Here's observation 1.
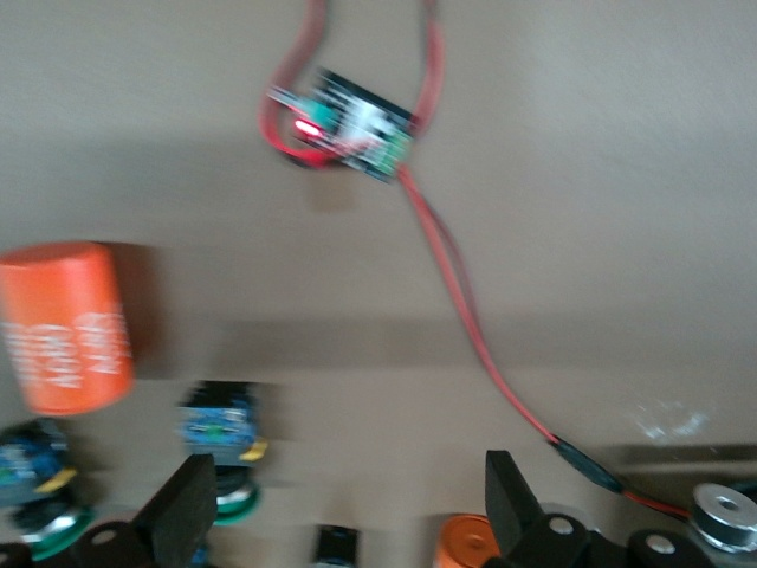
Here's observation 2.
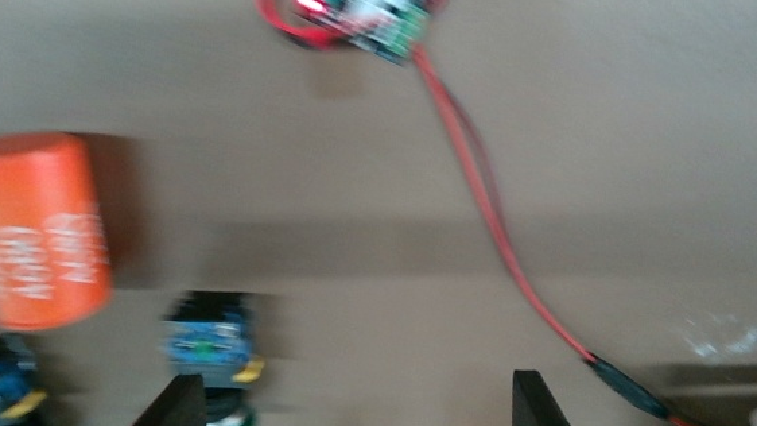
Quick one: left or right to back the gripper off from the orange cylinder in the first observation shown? right
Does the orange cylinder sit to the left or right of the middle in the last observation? left
